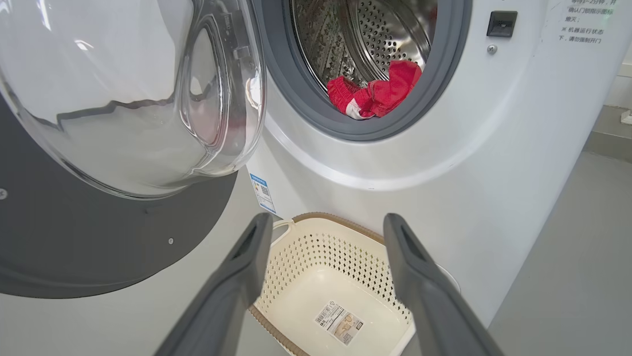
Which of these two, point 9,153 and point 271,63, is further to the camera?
point 271,63

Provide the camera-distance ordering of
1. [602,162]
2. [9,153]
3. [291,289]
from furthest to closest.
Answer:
1. [602,162]
2. [291,289]
3. [9,153]

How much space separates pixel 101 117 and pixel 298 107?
321 millimetres

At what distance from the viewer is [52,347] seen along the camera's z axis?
20.04 inches

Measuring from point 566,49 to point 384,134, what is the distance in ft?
0.692

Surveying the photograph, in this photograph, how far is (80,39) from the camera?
0.203 m

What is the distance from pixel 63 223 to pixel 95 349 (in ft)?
1.577

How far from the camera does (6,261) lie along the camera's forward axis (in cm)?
17.2

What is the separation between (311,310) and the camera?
20.67 inches

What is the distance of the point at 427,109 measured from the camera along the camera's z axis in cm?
34.5

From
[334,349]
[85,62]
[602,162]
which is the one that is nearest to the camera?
[85,62]

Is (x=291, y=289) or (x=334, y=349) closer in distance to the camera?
(x=334, y=349)

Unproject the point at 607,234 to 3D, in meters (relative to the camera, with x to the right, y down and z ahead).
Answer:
(0.658, 0.125, 0.596)

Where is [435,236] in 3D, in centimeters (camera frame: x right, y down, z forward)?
(17.4, 8.6, 40.5)

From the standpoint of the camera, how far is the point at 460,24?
0.915 ft

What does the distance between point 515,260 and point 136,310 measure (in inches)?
27.23

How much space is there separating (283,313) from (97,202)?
1.317 ft

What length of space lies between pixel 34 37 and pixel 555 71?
0.386m

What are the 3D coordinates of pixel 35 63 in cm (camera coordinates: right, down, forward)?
(-18.4, -7.5, 18.2)

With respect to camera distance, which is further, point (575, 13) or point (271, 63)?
point (271, 63)

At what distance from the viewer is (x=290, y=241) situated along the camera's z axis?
54.9 cm

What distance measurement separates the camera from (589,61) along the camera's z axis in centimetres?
21.4

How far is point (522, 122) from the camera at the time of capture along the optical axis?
0.264 meters
